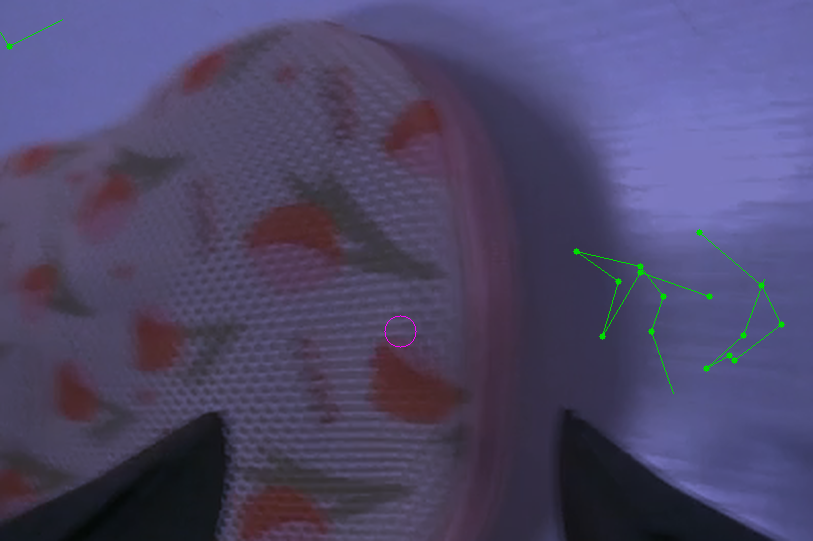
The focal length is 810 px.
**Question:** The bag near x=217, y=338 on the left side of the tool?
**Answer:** Yes

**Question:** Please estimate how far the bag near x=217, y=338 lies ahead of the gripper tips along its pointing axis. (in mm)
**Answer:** 43

